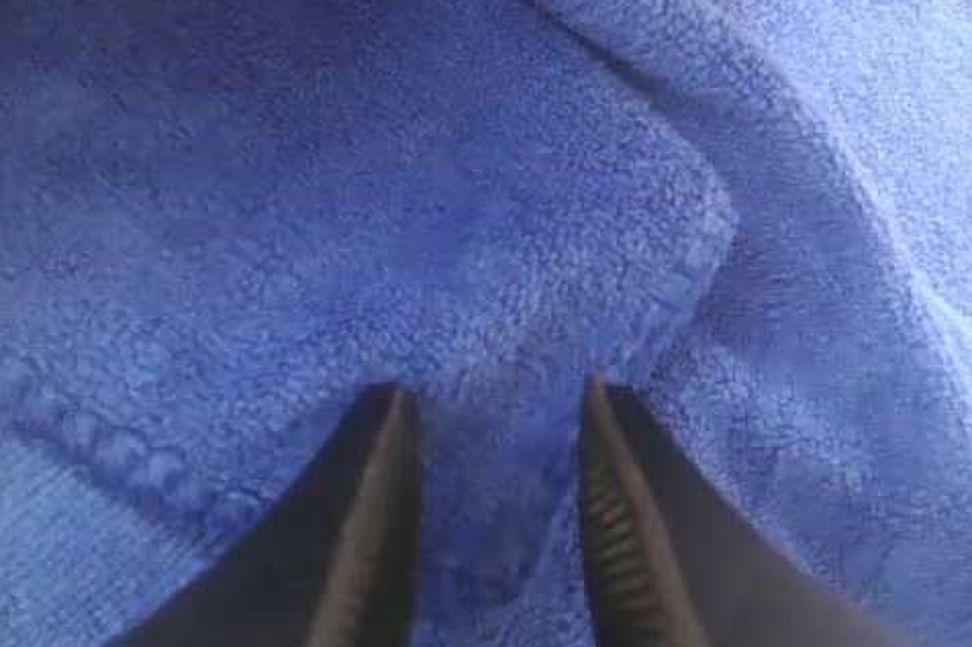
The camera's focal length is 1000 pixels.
What is the distance that the fingertips are from the towel @ (448, 113)? Use inches. Just the number.
Answer:
2.3
